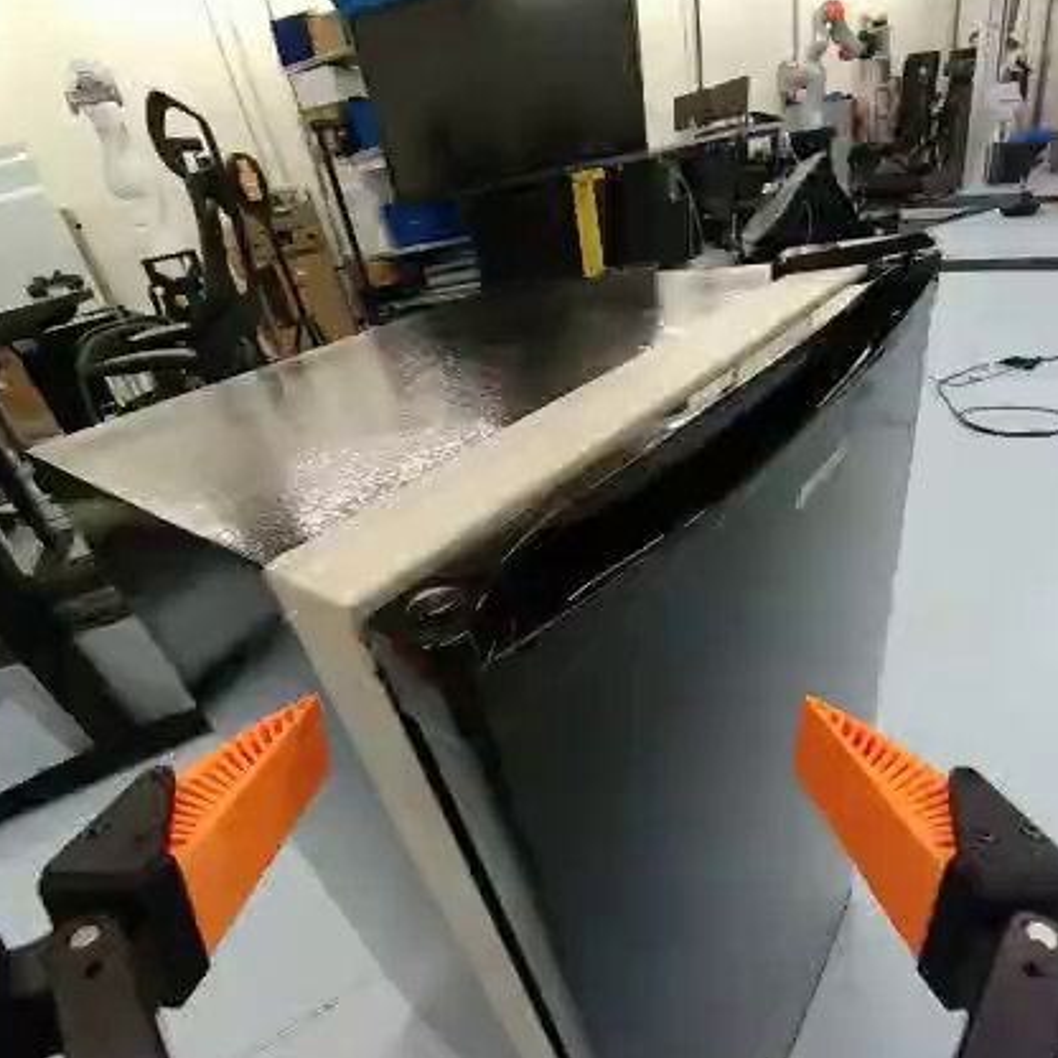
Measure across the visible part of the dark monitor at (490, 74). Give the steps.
Physical size: about 156.2 cm
Edges: (372, 103), (636, 39)
Size in the image = sqrt((636 - 372)^2 + (103 - 39)^2) = 272 px
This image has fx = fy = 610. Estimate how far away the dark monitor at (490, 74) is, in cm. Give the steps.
Distance = focal length * physical size / size in the image = 610 * 156.2 / 272 = 350.3 cm
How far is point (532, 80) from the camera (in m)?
3.316
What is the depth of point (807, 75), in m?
4.457
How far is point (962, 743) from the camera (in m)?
0.985
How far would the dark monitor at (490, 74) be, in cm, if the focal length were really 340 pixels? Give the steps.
Distance = focal length * physical size / size in the image = 340 * 156.2 / 272 = 195.2 cm
